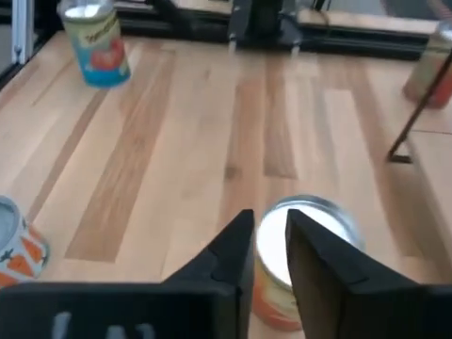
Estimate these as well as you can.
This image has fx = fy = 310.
How much space is there between your fingertips and the corn can at pixel (446, 36)? 419mm.
What is the lateral distance, with direction, from the gripper tips to the silver-topped can at pixel (88, 15)? Left by 198mm.
What is the up/down distance the TCP must travel in the tool frame to align with the silver-topped can at pixel (88, 15)? Up by 105mm.
